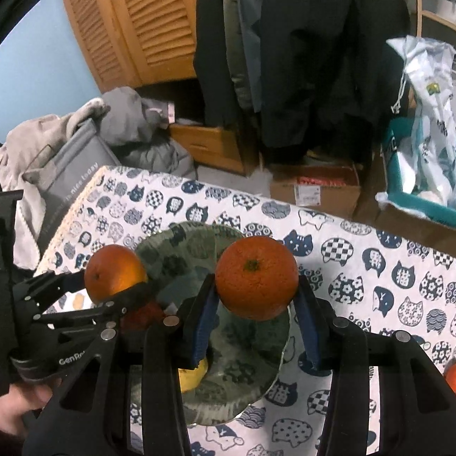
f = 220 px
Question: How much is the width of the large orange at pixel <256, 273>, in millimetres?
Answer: Approximately 40 millimetres.

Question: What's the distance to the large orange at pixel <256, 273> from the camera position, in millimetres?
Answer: Estimated at 96 millimetres.

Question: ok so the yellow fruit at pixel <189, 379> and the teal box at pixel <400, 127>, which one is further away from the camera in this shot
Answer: That's the teal box.

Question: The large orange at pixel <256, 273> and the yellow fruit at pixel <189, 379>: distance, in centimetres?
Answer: Straight line: 16.9 centimetres.

